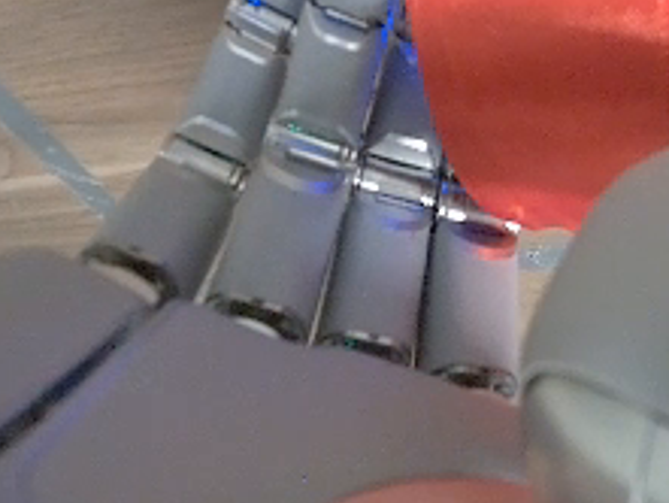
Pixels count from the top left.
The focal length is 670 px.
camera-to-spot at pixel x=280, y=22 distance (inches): 4.6
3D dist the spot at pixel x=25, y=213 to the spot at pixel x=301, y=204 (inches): 12.2
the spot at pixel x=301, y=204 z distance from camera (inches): 4.2
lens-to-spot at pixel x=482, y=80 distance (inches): 3.8
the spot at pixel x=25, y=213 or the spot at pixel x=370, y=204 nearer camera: spot at pixel x=370, y=204
